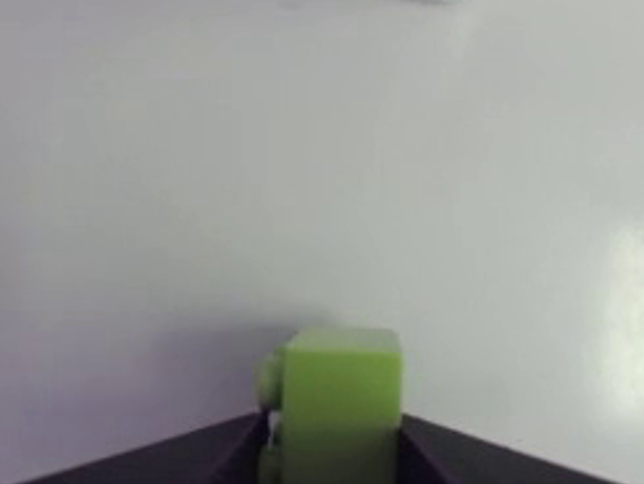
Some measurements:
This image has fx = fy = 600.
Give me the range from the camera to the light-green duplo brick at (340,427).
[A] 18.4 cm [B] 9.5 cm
[B] 9.5 cm
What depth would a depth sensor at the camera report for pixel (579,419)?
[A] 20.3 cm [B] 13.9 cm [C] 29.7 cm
[B] 13.9 cm
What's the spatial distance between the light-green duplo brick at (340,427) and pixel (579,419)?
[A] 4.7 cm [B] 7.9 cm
[B] 7.9 cm
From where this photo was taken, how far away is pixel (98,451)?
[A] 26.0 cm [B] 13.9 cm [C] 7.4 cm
[B] 13.9 cm
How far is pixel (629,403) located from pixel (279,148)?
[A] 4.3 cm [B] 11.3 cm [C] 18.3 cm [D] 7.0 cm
[B] 11.3 cm
